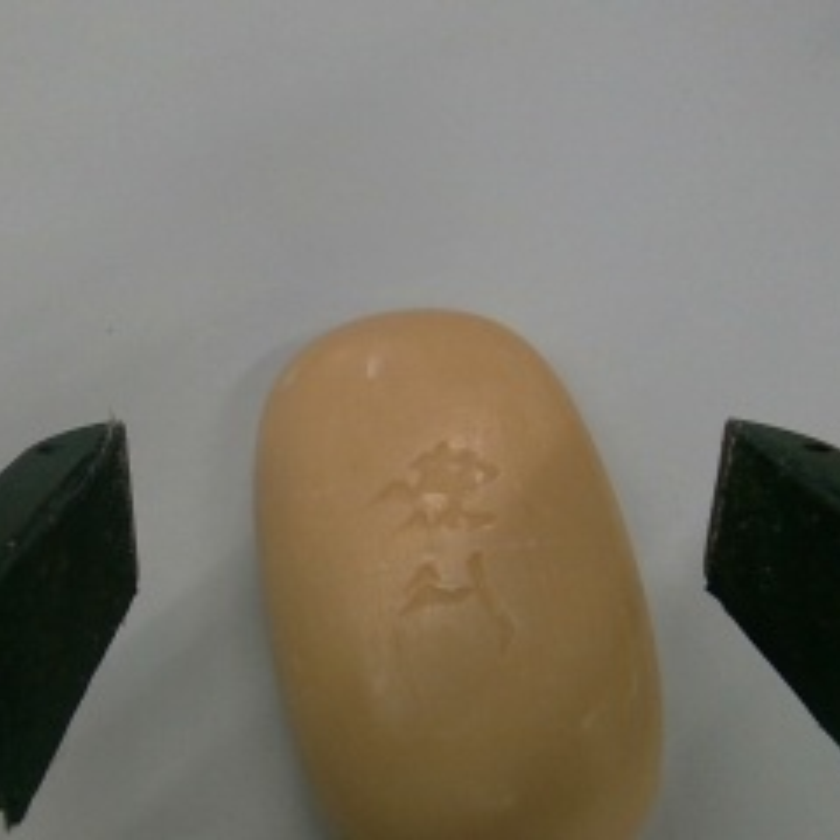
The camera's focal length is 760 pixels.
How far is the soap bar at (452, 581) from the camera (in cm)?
11.6
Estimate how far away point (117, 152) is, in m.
0.17
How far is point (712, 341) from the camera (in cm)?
15.2
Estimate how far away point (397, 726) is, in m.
0.10
